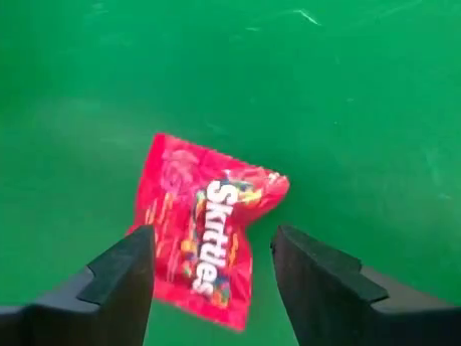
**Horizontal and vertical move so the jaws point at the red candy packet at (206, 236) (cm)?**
left by 0.2, down by 2.2

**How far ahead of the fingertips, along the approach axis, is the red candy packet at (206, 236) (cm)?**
3.7

